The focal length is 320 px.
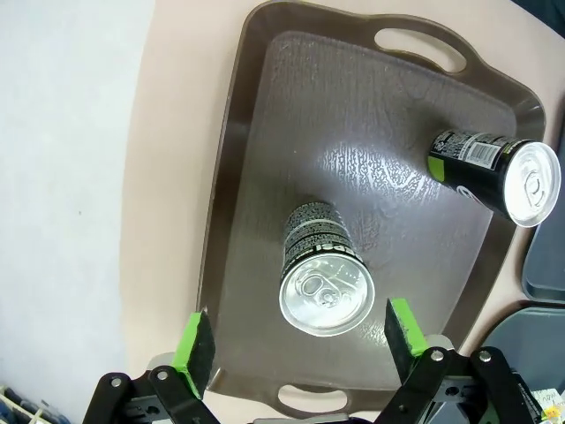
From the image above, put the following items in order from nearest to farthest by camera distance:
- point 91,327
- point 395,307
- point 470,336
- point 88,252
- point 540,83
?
point 395,307
point 540,83
point 470,336
point 88,252
point 91,327

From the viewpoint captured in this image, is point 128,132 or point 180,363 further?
point 128,132

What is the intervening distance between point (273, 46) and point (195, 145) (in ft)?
0.349

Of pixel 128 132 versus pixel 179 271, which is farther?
pixel 179 271

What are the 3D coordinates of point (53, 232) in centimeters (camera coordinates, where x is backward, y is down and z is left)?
(-110.7, 6.9, 96.5)

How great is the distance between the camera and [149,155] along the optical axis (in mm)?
268

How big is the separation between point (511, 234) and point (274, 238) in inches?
9.25

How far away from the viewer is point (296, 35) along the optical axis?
0.232 m

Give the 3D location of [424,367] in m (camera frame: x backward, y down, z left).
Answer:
(-0.087, 0.048, -0.045)

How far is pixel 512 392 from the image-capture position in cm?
6.6

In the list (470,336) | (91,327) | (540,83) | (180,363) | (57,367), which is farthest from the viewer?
(57,367)

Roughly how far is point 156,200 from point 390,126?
0.218 metres

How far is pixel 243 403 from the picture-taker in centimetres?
36.4

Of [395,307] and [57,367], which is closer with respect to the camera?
[395,307]

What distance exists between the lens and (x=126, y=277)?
309 millimetres

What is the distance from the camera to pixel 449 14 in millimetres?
220

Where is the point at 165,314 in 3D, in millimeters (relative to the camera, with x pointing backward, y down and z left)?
(-321, 106, 127)

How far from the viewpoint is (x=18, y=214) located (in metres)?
1.055

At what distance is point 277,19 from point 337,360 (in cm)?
34.2

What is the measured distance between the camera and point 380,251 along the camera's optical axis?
0.288m

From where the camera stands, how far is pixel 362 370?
0.337 metres

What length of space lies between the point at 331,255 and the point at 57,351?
1885 millimetres

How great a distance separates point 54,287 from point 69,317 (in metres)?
0.172
